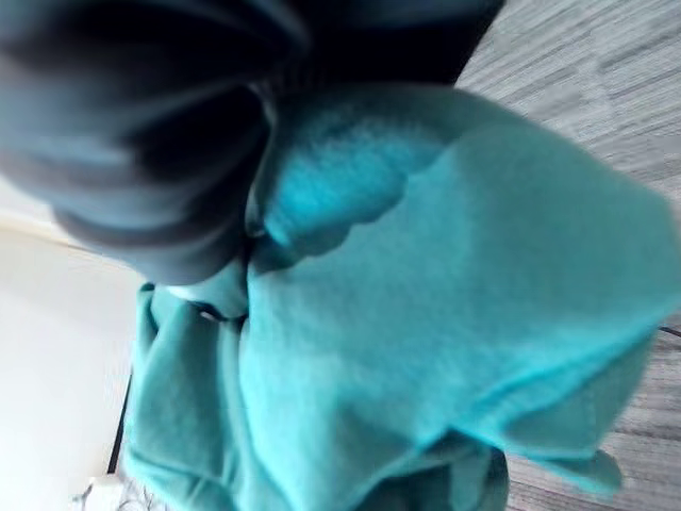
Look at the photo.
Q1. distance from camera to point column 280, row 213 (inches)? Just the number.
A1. 3.4

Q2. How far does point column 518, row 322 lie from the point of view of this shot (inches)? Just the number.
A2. 4.2

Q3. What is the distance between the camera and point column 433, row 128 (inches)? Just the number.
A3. 4.3

